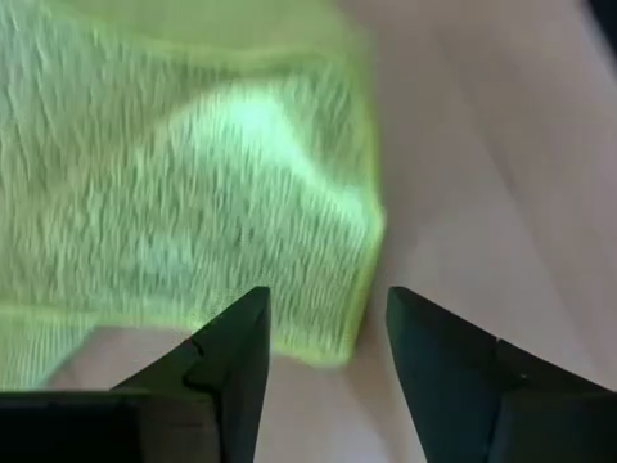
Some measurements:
The 3D distance between point x=471, y=345 and point x=354, y=286 comes to 6.8 centimetres.
Judging by eye, point x=365, y=333 is 14.1 centimetres from the camera.
In camera coordinates, point x=435, y=408 has a depth of 7.9 centimetres.
The camera is separated from point x=471, y=345 by 7.3 centimetres.
In camera coordinates, point x=573, y=90 has a depth of 14.5 centimetres.
